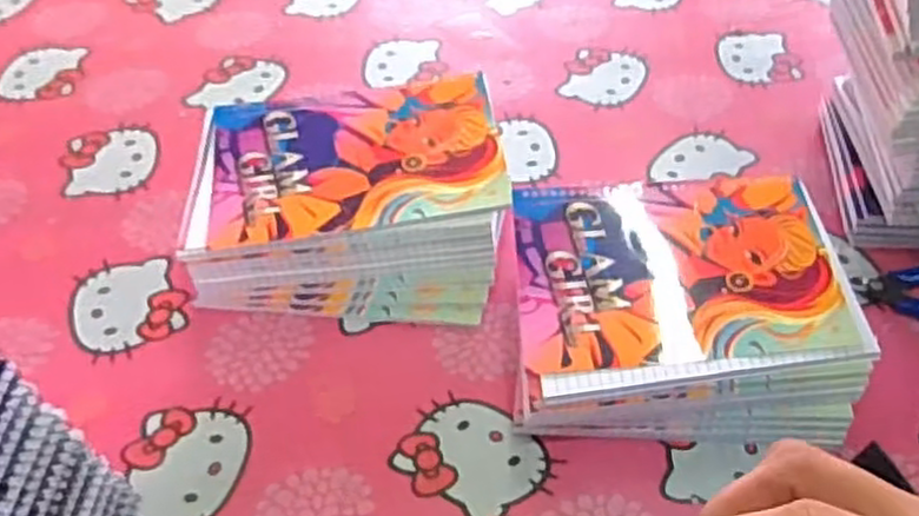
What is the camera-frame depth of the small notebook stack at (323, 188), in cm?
60.1
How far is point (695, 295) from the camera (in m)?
0.514
